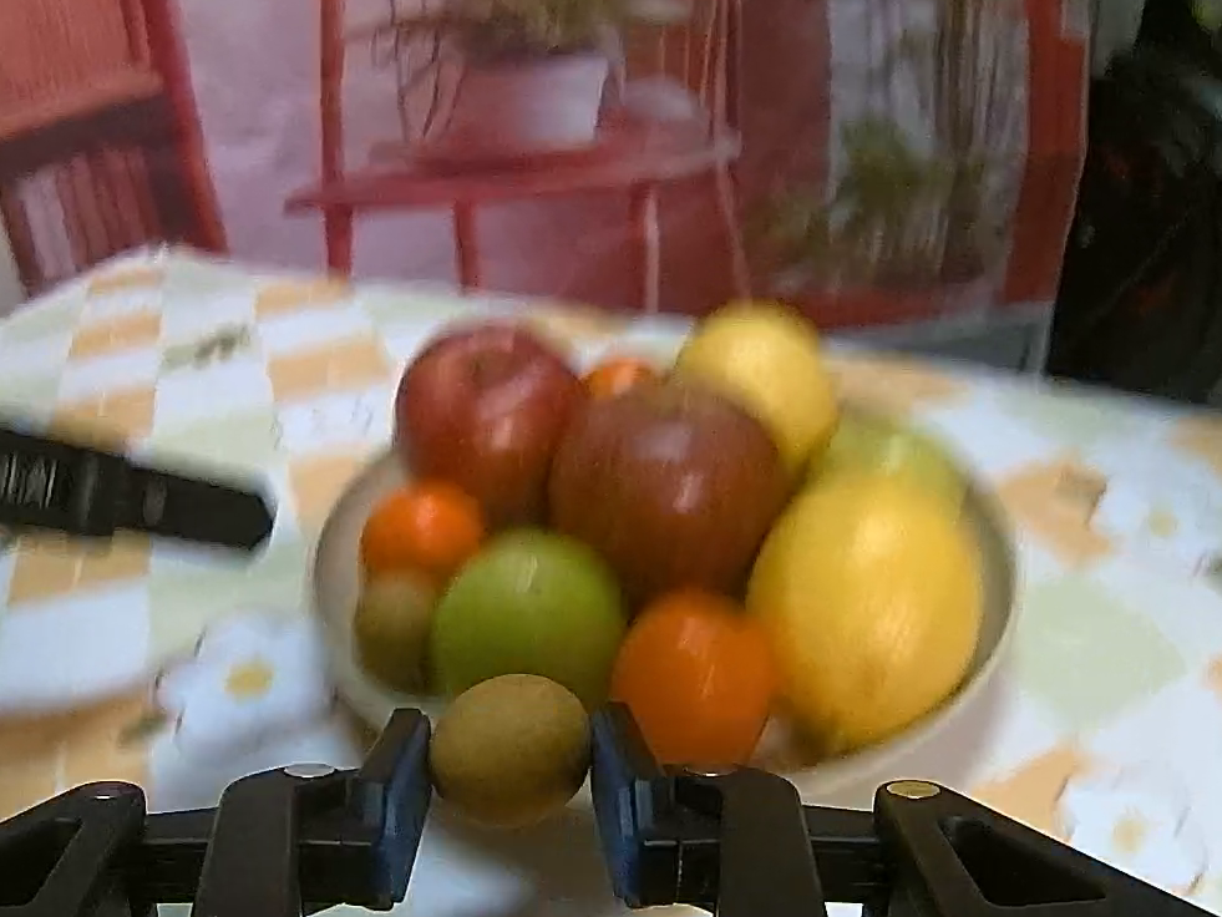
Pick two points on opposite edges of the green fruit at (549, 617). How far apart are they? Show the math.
Actual size ~ 4.3 cm
Opposite edges: (436, 608), (625, 623)
Size in the image = sqrt((625 - 436)**2 + (623 - 608)**2) = 190 px
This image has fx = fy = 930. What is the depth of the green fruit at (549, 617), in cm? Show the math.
Distance from the camera = focal length * actual size / size in the image = 930 * 4.3 / 190 = 21.0 cm
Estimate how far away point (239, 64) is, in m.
0.746
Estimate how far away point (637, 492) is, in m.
0.221
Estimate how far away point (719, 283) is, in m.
0.981
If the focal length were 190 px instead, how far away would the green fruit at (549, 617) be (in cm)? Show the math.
Distance from the camera = focal length * actual size / size in the image = 190 * 4.3 / 190 = 4.3 cm
